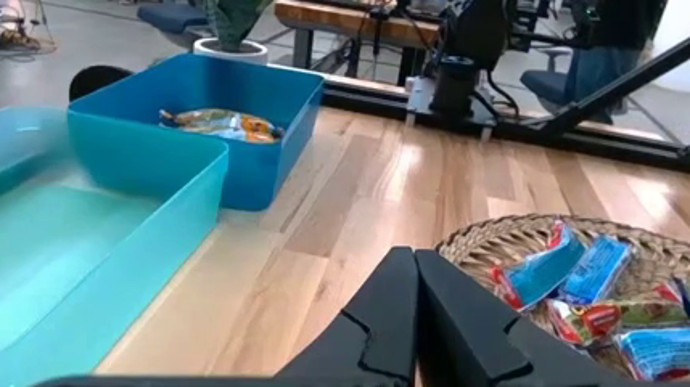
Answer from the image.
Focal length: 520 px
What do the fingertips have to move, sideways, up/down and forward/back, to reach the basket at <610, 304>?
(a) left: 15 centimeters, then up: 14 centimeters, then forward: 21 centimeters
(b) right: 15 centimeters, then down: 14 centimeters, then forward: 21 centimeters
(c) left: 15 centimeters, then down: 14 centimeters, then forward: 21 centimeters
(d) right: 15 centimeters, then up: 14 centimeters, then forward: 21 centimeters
(b) right: 15 centimeters, then down: 14 centimeters, then forward: 21 centimeters
